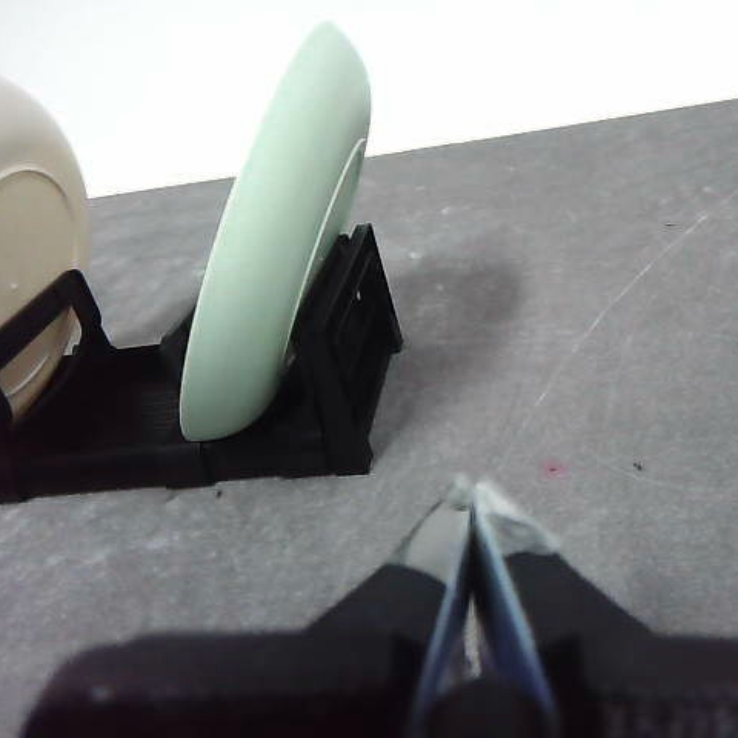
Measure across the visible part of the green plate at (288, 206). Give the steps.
True size ≈ 17.8 cm
Edges: (192, 439), (354, 49)
Size in the image = √((354 - 192)² + (439 - 49)²) = 422 px
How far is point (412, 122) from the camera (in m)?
0.741
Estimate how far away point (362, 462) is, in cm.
32.4
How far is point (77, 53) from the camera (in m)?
0.714
